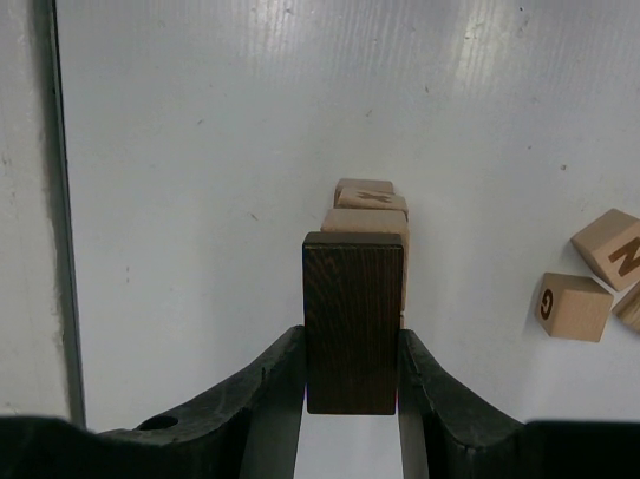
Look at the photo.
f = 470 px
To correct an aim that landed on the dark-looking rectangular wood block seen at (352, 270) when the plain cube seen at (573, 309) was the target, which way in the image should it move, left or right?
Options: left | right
right
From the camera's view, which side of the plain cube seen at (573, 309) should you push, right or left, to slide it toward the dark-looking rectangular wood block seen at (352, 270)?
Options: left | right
right
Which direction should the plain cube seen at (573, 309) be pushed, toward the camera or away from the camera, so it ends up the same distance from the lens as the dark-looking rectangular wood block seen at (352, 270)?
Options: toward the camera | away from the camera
toward the camera
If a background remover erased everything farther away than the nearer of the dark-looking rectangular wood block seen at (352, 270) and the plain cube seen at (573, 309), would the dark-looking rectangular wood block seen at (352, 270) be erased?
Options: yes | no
no
